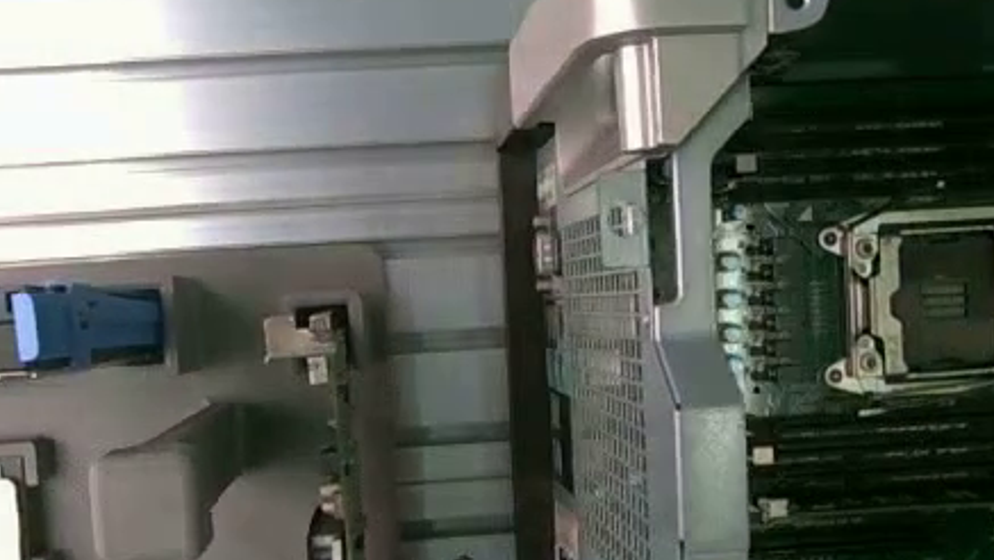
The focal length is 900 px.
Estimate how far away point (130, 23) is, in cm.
37.5
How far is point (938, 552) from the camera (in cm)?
37.2
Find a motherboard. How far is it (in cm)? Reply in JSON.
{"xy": [924, 237], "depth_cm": 36.5}
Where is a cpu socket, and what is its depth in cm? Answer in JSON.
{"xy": [942, 283], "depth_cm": 36.5}
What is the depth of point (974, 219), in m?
0.365
